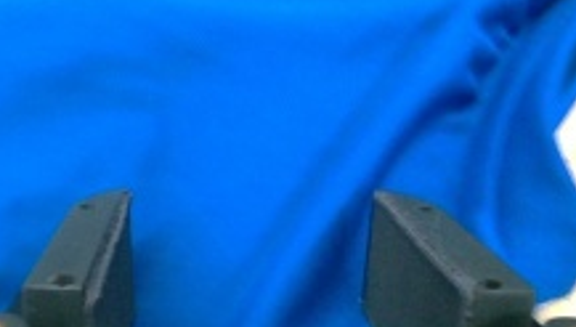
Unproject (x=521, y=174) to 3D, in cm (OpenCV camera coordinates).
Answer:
(4.6, 0.2, 12.2)

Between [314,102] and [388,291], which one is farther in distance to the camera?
[314,102]

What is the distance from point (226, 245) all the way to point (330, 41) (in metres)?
0.06

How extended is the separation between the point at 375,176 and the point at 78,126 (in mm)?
62

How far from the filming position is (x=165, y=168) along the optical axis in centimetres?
11.3

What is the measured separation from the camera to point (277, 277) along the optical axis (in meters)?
0.10

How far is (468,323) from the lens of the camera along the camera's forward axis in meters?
0.07

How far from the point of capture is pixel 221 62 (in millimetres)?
136

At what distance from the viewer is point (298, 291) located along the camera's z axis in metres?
0.10

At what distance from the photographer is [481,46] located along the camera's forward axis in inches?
5.65

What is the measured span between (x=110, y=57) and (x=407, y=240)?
0.260 feet

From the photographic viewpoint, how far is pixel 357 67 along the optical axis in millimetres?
138

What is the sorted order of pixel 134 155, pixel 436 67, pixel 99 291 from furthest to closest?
pixel 436 67 > pixel 134 155 > pixel 99 291

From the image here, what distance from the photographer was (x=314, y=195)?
11.3 centimetres

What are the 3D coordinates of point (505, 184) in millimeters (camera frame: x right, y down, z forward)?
(42, 4, 121)

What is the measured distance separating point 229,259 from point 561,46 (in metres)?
0.10

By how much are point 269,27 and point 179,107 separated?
0.124 ft

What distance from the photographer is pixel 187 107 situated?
0.405 ft

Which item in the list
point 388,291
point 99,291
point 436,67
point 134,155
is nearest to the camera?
point 99,291

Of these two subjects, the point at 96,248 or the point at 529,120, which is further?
the point at 529,120

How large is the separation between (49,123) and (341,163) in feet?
0.20

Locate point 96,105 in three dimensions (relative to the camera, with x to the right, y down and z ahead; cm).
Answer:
(-4.1, -1.3, 12.0)

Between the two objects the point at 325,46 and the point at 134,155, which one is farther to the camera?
the point at 325,46
